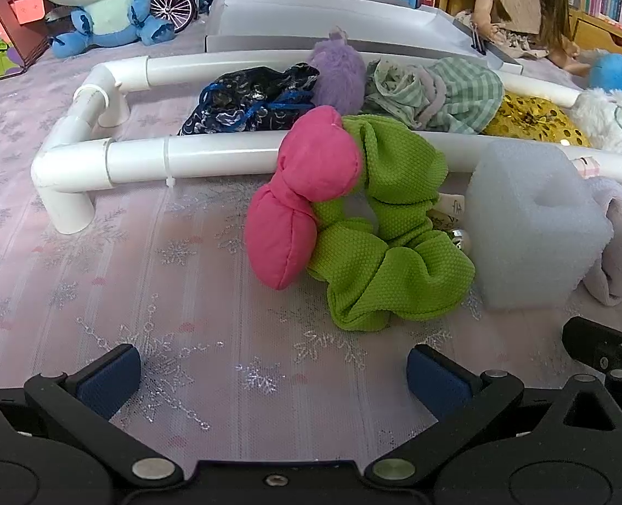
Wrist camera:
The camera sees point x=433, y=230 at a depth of 15.8 centimetres.
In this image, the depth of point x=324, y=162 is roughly 13.6 centimetres.
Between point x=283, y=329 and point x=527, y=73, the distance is 45.9 centimetres.
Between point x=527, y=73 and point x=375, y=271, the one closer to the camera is point x=375, y=271.
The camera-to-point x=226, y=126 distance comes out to 17.7 centimetres.
